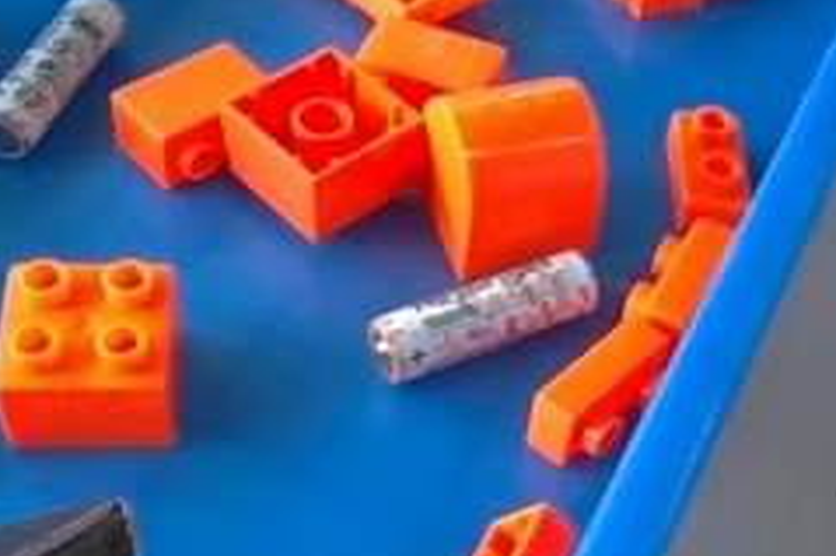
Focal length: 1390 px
Looking at the front of a transparency of this image, is the battery at 473,319 on the right or left of the orange brick at 85,372? Right
Reading the objects left to right like words in a sentence, does the big orange cylinder at 519,162 come after or before the orange brick at 85,372? After
